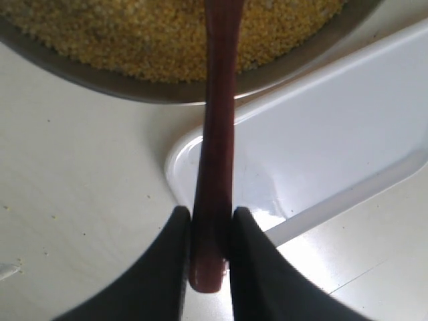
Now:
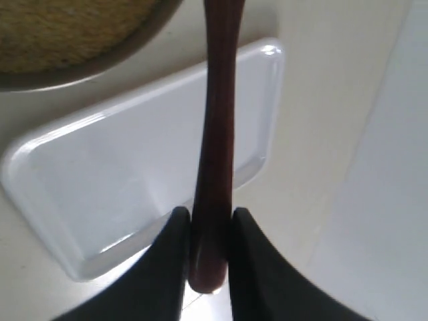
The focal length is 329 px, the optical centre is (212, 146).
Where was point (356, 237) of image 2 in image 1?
out of view
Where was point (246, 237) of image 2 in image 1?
on the gripper
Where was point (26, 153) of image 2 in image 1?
[188, 150]
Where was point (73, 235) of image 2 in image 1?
hidden
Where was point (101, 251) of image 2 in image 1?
hidden
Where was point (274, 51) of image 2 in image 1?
out of view
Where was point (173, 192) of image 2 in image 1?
[318, 188]
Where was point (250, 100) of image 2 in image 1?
[423, 84]
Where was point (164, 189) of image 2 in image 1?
[309, 185]
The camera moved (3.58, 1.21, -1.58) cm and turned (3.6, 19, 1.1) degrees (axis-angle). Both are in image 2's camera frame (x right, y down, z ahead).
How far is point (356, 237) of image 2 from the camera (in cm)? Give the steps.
Same point in image 1: out of view, so can't triangulate
Depth by eye ≈ 76.7 cm
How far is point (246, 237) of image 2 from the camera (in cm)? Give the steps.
Same point in image 1: it moves with the camera, so can't triangulate
Depth by eye ≈ 9.5 cm
